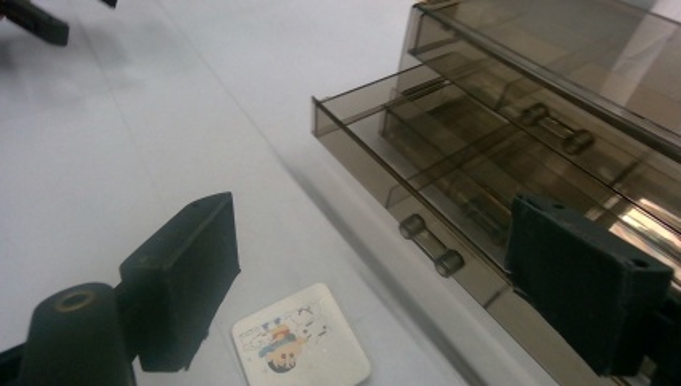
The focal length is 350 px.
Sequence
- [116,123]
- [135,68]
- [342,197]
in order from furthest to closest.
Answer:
[135,68] → [116,123] → [342,197]

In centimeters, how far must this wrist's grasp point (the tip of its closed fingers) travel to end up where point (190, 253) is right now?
5.7

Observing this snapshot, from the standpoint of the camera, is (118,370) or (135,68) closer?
(118,370)

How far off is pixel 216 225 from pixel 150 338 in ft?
0.09

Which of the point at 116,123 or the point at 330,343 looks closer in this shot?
the point at 330,343

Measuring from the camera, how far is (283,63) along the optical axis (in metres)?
0.36

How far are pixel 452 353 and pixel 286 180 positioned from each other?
0.15 m

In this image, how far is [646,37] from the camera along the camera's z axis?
0.697 feet

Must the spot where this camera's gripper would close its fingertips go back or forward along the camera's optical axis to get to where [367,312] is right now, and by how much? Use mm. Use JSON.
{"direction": "forward", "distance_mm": 87}

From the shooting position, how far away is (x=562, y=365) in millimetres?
133

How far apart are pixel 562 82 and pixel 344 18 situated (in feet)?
1.04

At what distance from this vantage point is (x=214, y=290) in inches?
3.28

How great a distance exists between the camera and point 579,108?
0.17 metres

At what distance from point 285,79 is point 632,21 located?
269mm

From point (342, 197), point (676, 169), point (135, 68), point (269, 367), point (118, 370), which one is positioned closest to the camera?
point (118, 370)

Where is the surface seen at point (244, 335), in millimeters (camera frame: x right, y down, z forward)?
(-51, 76, 186)

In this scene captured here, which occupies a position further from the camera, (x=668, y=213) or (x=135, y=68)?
(x=135, y=68)

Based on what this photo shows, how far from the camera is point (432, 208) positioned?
0.16m

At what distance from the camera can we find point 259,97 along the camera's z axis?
322mm

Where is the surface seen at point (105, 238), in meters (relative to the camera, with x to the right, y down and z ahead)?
(-0.152, 0.030, 0.224)

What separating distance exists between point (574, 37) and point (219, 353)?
10.84 inches

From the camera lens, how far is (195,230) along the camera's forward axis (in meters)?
0.08

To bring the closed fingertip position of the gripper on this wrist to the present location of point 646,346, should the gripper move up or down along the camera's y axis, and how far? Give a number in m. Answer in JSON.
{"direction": "down", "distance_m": 0.022}

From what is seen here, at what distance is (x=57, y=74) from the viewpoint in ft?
1.10

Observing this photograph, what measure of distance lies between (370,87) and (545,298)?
178mm

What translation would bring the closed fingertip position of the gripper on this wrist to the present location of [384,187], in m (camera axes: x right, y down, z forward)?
(0.015, -0.009, 0.076)

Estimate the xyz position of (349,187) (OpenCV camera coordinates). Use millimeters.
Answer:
(7, -4, 257)
